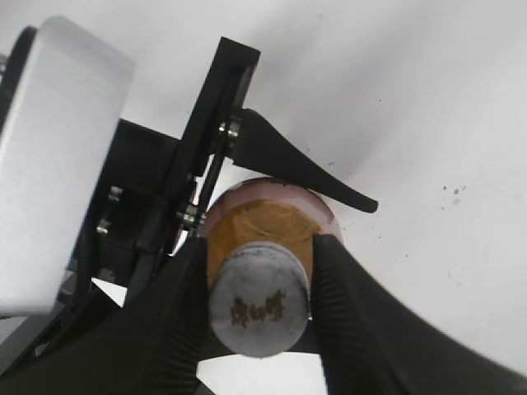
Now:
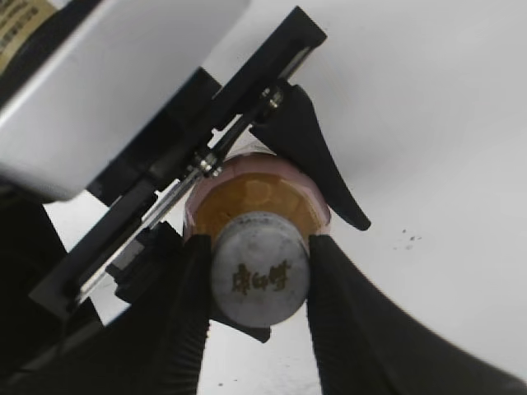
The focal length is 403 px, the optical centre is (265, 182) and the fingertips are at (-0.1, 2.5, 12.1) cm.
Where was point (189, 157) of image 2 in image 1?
[171, 217]
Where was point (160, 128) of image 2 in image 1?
[131, 205]
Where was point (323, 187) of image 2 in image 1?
[314, 187]
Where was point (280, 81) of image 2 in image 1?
[234, 109]
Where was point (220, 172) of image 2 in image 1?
[205, 218]
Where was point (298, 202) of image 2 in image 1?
[289, 215]
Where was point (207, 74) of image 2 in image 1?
[161, 134]
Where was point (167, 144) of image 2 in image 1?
[142, 216]
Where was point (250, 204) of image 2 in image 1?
[242, 238]
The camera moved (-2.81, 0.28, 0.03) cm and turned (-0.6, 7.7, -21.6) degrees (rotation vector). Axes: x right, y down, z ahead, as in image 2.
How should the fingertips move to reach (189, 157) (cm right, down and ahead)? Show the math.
Same point in image 1: (171, 217)
Lens distortion: small
Corrected for the turn = (171, 217) rotated by (0.6, -7.7, 21.6) degrees = (107, 165)
Shift in x = 107 - 189 = -82 px
Pixels from centre = 107 - 265 = -158 px
Depth = (focal length · move right - pixels from centre · move ahead) / shift = (403 · (-2.81) - (-158) · 0.03) / (-82) = (-1132.43 - (-4.74)) / (-82) = -1127.69 / (-82) = 13.8 cm
Right of the camera = (x - centre x) · depth / focal length = (189 - 265) · 13.8 / 403 = -2.6 cm
Down from the camera = (y - centre y) · depth / focal length = (157 - 182) · 13.8 / 403 = -0.9 cm
Offset = (right, down, depth) - fingertips = (-2.6, -0.9, 13.8) - (-0.1, 2.5, 12.1) = (-2.5, -3.4, 1.7) cm
Is that point where the fingertips would close? no
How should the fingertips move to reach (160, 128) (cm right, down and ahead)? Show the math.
Same point in image 1: (131, 205)
Lens distortion: small
Corrected for the turn = (131, 205) rotated by (0.6, -7.7, 21.6) degrees = (71, 138)
Shift in x = 71 - 160 = -89 px
Pixels from centre = 71 - 265 = -194 px
Depth = (focal length · move right - pixels from centre · move ahead) / shift = (403 · (-2.81) - (-194) · 0.03) / (-89) = (-1132.43 - (-5.82)) / (-89) = -1126.61 / (-89) = 12.7 cm
Right of the camera = (x - centre x) · depth / focal length = (160 - 265) · 12.7 / 403 = -3.3 cm
Down from the camera = (y - centre y) · depth / focal length = (128 - 182) · 12.7 / 403 = -1.7 cm
Offset = (right, down, depth) - fingertips = (-3.3, -1.7, 12.7) - (-0.1, 2.5, 12.1) = (-3.2, -4.2, 0.6) cm
Is that point where the fingertips would close? no
